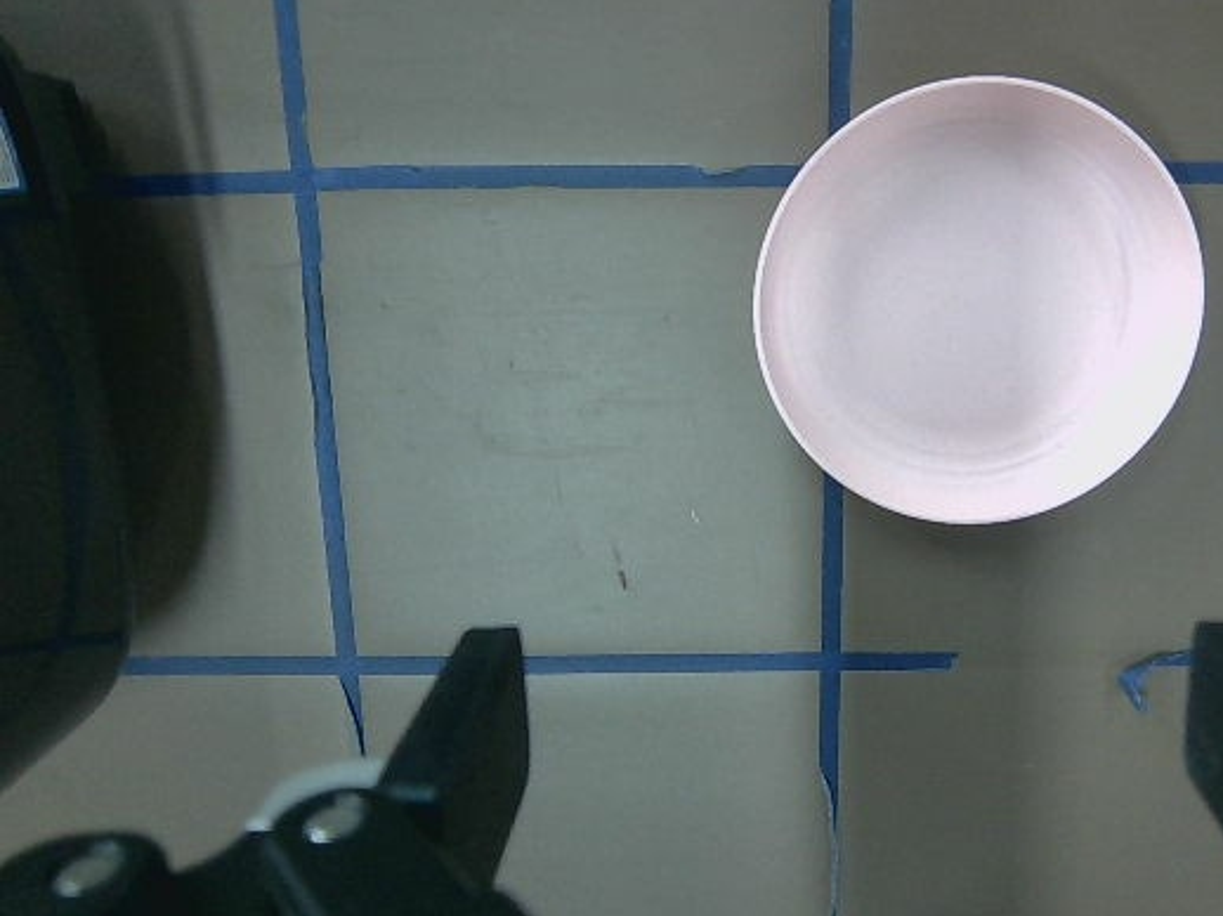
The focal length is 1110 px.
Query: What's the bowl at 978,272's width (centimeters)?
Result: About 19.5 centimeters.
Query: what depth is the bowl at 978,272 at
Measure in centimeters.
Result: About 50.0 centimeters.
